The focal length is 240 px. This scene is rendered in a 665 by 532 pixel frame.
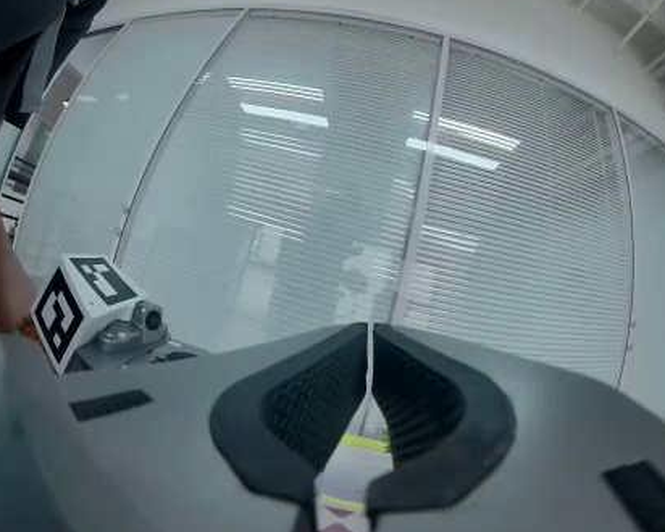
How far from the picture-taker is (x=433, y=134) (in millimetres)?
739

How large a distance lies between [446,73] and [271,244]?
3.230 feet

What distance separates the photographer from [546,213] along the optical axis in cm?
68.3

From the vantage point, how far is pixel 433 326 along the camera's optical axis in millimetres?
722

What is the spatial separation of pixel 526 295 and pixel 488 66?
3.389 feet

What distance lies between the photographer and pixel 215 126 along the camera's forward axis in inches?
32.97

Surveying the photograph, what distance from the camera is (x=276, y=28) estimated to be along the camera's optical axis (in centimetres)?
84.0

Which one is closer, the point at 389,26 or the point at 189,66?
the point at 389,26

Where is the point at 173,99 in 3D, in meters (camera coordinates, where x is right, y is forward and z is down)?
(-0.759, 0.864, -0.697)

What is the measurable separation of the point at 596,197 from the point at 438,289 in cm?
85.8

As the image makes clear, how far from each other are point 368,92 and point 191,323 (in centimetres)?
106.2

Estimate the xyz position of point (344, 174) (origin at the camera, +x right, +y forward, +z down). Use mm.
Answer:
(35, 775, -303)

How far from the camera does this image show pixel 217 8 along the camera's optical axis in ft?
2.839

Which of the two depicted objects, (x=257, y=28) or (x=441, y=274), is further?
(x=257, y=28)

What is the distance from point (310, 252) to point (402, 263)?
0.956 ft

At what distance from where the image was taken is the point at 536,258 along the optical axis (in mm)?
685

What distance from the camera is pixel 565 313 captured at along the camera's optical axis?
2.174 ft

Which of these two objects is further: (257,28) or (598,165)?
(257,28)

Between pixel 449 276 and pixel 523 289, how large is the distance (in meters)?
0.285

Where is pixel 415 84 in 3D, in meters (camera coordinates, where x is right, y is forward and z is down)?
(0.317, 0.757, -0.721)

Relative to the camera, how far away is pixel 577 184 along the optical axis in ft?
2.179
